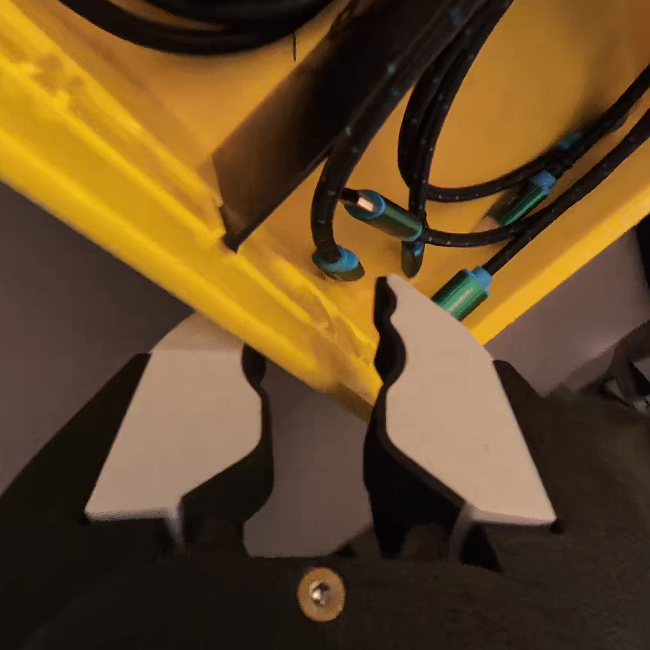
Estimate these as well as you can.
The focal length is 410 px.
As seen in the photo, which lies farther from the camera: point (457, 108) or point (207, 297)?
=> point (457, 108)
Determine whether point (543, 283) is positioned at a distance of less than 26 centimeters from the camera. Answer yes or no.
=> yes
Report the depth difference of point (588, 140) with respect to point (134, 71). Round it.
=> approximately 6 centimeters
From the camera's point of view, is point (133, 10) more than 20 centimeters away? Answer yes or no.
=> no
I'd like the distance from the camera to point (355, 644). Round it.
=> approximately 5 centimeters
